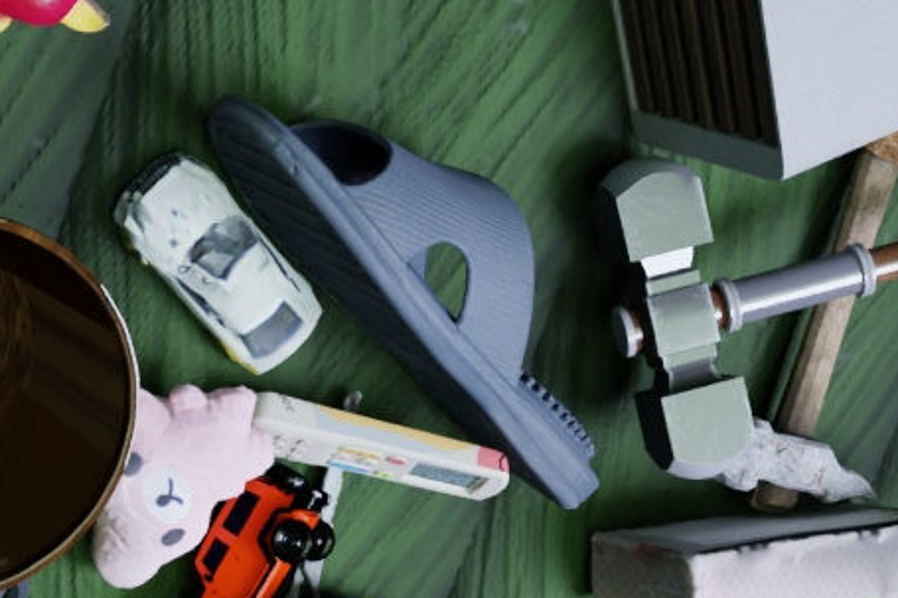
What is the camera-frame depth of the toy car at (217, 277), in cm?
77.4
